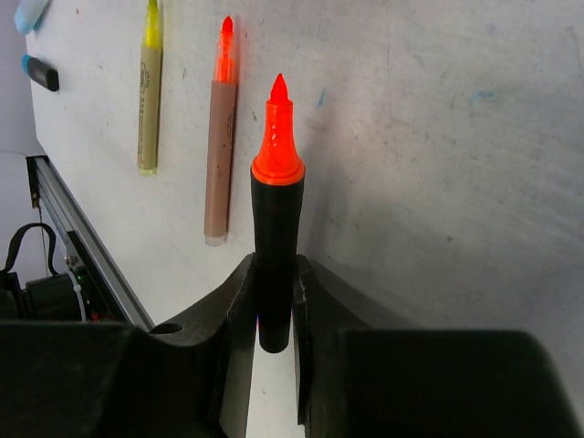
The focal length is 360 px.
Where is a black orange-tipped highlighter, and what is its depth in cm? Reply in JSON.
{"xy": [278, 166], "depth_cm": 10.3}
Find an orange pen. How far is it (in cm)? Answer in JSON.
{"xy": [224, 86], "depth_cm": 15.7}
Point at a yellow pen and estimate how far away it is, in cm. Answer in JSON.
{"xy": [151, 59], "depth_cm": 20.6}
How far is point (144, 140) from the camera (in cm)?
22.8
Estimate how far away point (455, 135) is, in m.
0.097
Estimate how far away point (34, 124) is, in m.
0.581
